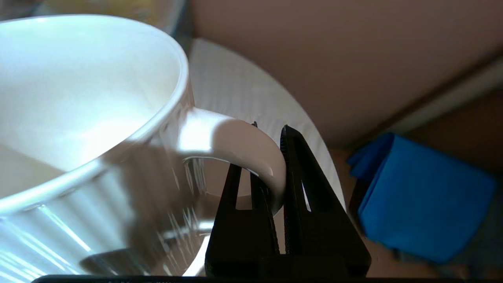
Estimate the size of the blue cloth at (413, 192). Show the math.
True size ≈ 25.2 cm
Endpoints: (390, 248), (433, 149)
Size in pixels = √((433 − 390)² + (248 − 149)²) = 108 px
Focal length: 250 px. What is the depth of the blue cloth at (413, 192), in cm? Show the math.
Distance = focal length × true size ÷ size in pixels = 250 × 25.2 ÷ 108 = 58.3 cm
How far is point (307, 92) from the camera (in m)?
0.576
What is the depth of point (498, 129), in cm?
50.1
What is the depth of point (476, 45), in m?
0.395
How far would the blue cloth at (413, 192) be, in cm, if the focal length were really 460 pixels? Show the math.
Distance = focal length × true size ÷ size in pixels = 460 × 25.2 ÷ 108 = 107.3 cm
